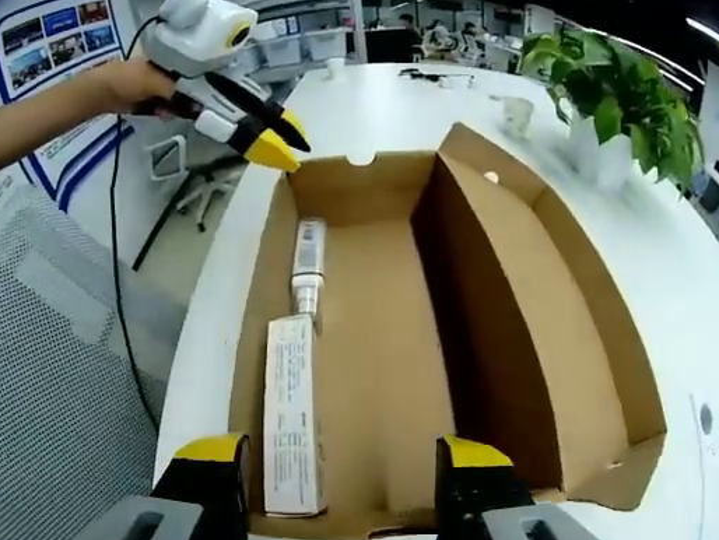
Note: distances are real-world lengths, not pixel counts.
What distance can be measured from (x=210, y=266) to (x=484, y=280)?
28.4 centimetres

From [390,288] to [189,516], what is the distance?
239 mm

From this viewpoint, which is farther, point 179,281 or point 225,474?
point 179,281

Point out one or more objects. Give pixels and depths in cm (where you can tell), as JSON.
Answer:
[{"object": "grey mesh chair", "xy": [34, 403]}, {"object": "box", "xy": [369, 347], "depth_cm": 23.0}]

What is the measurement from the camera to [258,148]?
0.652 ft

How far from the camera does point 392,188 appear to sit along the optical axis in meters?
0.297

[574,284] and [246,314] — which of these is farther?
[574,284]

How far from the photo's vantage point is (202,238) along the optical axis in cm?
159.6

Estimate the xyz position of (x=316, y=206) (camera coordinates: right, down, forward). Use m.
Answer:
(-0.044, -0.068, 0.305)

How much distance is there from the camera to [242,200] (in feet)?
1.296

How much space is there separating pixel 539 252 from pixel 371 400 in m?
0.193

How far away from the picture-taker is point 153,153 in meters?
1.330

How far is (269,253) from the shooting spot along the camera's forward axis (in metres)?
0.211

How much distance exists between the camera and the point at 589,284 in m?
0.226

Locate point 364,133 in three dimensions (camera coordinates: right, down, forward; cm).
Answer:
(1.2, -26.1, 52.4)

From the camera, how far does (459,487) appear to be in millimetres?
61

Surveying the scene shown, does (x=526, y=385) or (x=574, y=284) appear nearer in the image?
(x=526, y=385)

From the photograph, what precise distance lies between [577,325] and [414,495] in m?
0.179
